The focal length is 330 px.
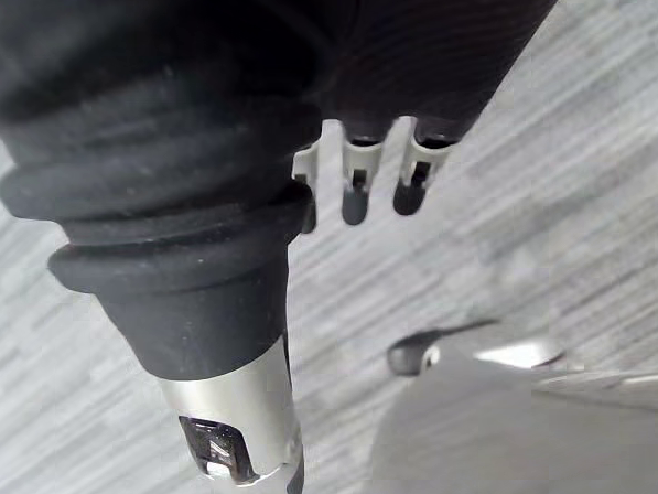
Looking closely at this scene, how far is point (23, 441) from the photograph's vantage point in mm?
812

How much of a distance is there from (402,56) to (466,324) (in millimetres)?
538

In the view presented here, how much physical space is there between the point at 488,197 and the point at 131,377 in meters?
0.83

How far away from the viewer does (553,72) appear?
0.58m

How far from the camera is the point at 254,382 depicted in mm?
70

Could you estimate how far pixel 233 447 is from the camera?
0.225 ft

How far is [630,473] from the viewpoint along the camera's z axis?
13.0 cm

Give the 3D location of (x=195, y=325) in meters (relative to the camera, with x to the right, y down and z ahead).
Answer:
(-0.025, 0.015, 0.061)

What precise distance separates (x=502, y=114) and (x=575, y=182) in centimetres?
16.8

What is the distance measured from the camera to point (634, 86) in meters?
0.54

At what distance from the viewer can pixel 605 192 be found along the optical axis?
522 millimetres

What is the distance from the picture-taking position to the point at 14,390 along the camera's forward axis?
0.85m

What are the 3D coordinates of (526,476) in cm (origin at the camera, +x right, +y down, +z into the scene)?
(9.3, 10.8, 15.1)

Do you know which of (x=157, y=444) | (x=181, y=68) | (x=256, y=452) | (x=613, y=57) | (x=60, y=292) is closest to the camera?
(x=181, y=68)

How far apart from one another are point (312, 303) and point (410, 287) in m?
0.19

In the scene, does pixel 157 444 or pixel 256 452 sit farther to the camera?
pixel 157 444

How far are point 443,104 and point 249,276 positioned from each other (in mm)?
80

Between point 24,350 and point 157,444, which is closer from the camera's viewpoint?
point 157,444

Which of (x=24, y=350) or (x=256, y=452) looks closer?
(x=256, y=452)

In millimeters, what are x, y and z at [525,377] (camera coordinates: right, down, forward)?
(104, 69, 173)

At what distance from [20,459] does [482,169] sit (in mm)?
1274

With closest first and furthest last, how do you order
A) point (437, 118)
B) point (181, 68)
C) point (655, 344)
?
point (181, 68) → point (437, 118) → point (655, 344)

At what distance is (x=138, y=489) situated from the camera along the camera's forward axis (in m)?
0.68
